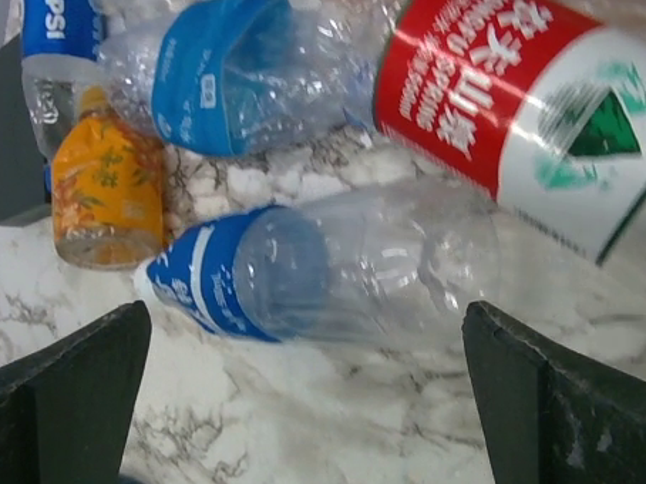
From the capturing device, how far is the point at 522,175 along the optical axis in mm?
162

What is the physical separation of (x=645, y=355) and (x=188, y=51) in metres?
0.254

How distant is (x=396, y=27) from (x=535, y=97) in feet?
0.166

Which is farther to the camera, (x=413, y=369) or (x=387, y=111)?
(x=413, y=369)

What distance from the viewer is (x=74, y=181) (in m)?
0.338

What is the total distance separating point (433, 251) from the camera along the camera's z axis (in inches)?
9.81

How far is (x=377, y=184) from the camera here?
0.269m

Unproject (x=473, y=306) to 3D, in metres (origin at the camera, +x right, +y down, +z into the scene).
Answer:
(0.038, 0.016, 0.141)

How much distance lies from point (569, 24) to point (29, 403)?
163 millimetres

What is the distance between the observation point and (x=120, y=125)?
1.156 feet

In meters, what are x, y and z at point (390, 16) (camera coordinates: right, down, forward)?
(0.022, -0.073, 0.180)

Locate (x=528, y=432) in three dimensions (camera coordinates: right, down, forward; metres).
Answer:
(0.038, 0.035, 0.101)

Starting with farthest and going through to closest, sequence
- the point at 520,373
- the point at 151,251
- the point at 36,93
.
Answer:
the point at 36,93, the point at 151,251, the point at 520,373

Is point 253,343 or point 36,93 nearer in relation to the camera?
point 253,343

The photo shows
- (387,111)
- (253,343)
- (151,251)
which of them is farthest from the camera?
(151,251)

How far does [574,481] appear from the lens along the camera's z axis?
83 millimetres

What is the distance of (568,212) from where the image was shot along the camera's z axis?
6.19 inches

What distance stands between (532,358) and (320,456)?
0.205 m

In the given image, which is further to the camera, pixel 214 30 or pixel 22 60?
pixel 22 60

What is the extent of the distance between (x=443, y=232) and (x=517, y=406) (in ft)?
0.475

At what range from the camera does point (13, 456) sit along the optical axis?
0.085 m

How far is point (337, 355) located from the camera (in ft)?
0.913

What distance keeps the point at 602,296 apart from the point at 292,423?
168mm
